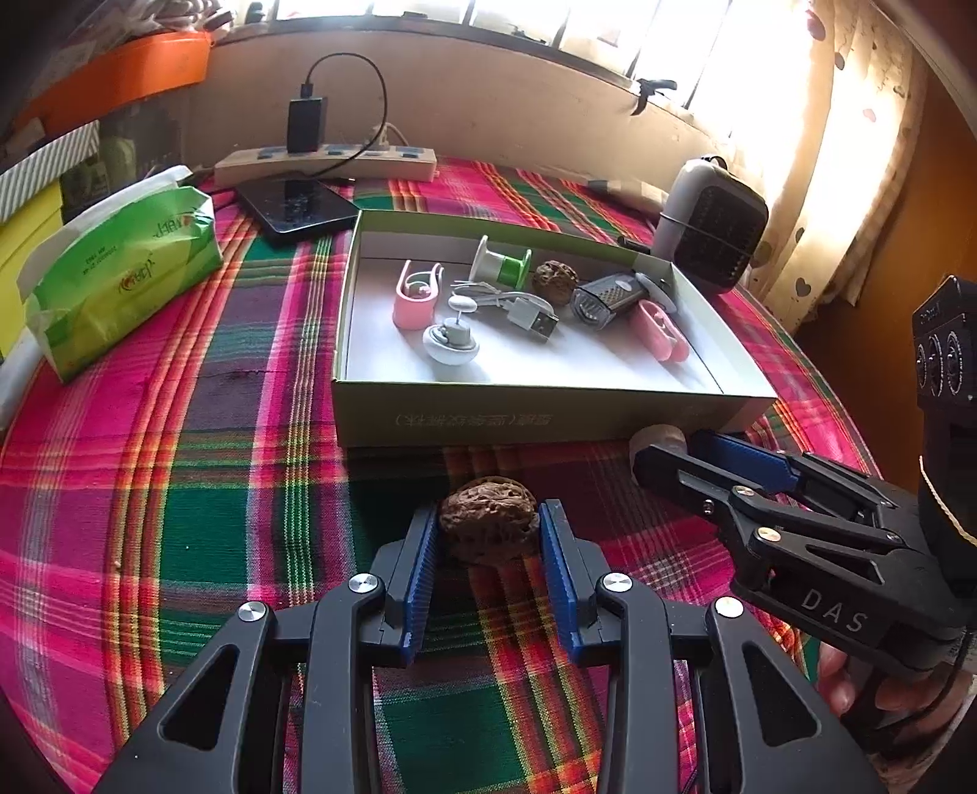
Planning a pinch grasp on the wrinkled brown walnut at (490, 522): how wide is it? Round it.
About 3 cm, judging by the image.
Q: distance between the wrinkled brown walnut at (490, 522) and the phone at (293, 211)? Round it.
27 cm or so.
